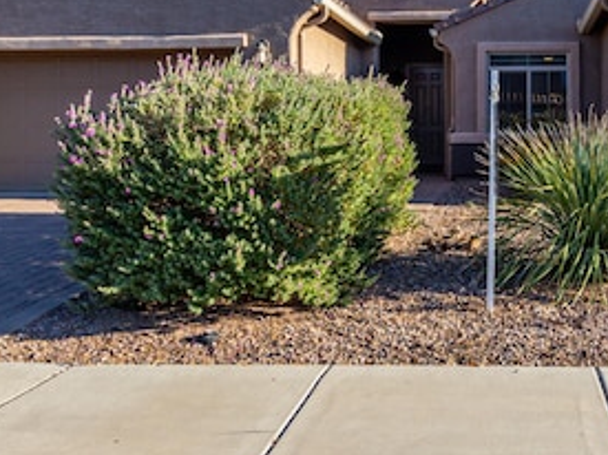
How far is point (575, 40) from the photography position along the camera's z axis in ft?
47.6

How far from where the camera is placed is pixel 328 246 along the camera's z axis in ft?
20.3

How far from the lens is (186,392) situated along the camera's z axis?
16.2 ft

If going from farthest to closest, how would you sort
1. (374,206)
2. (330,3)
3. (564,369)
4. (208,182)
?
(330,3) > (374,206) > (208,182) > (564,369)

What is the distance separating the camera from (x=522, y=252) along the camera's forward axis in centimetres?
665

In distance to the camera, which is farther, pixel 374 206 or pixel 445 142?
pixel 445 142

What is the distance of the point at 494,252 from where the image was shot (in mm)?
6267

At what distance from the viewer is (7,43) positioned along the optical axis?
580 inches

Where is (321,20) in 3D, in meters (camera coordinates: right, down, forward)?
(0.31, -3.66, 13.65)

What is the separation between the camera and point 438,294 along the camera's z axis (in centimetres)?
651

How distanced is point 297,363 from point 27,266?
4.27m

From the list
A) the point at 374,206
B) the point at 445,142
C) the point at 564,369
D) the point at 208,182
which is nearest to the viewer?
the point at 564,369

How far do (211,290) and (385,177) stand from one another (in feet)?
8.34

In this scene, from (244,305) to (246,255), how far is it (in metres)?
0.81

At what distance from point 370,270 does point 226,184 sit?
213 cm

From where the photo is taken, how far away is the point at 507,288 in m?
6.50

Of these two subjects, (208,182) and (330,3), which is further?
(330,3)

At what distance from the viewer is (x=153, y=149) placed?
6.03m

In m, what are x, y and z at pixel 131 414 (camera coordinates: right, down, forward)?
(-0.91, 1.00, 4.65)

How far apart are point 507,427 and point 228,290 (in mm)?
2462

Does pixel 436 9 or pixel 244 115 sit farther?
pixel 436 9

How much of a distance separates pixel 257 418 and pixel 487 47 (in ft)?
39.3

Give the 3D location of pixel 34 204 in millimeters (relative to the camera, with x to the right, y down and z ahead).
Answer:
(-4270, -436, 13664)
